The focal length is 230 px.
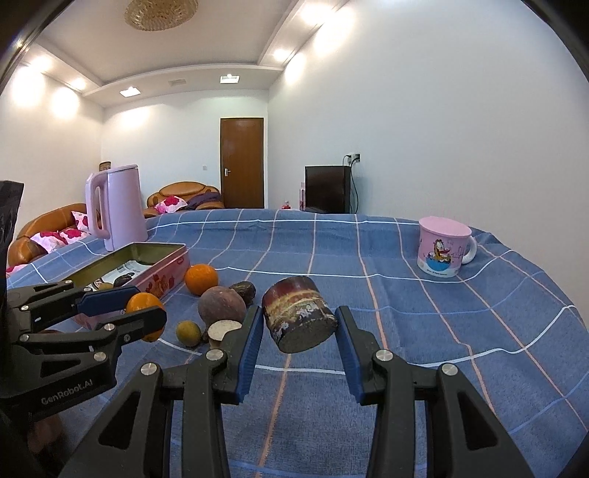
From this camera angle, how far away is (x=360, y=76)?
1.328 m

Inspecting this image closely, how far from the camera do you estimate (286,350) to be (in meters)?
0.107

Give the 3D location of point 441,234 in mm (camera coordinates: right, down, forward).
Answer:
(227, -30, 302)

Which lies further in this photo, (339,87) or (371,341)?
(339,87)

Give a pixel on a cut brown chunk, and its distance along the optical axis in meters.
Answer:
(298, 318), 0.100 meters

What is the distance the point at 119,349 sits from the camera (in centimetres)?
8.7

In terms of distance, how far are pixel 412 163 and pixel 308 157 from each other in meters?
1.555

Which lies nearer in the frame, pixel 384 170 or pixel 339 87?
pixel 384 170

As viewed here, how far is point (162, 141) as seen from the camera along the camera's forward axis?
11.050 ft

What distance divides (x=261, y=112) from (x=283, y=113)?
45.97 inches

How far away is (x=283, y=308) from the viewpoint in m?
0.106

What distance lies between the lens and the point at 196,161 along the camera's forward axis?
374.7cm

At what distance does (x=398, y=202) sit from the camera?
1302mm

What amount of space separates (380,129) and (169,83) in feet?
12.491

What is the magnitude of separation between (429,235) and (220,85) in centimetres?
464.4

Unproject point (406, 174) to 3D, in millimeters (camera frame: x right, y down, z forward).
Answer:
(660, -473, 1194)

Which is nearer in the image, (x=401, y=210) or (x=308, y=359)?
(x=308, y=359)

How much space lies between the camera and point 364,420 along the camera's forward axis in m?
0.118
